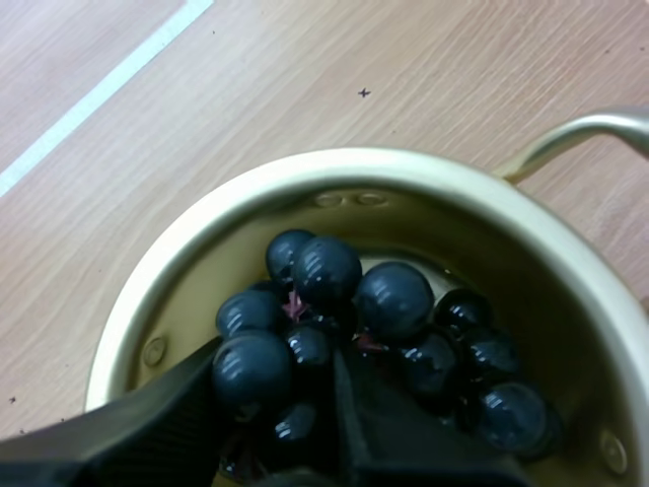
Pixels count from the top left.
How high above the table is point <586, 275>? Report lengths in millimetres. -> 75
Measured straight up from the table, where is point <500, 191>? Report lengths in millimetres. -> 75
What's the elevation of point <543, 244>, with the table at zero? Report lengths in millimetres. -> 74
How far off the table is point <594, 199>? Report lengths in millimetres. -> 0
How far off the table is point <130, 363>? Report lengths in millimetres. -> 68
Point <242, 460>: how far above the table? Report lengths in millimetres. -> 78
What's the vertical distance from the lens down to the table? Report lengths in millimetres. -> 183
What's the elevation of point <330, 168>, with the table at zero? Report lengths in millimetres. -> 73
